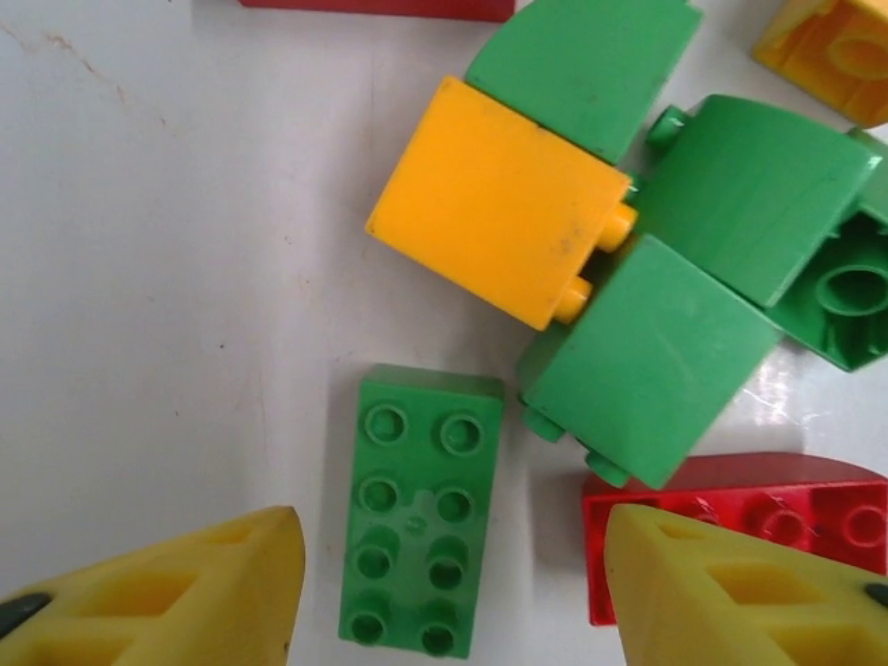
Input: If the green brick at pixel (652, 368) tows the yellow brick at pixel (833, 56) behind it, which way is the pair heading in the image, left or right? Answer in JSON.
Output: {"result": "left"}
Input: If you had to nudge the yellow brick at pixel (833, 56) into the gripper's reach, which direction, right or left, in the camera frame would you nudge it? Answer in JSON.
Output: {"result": "left"}
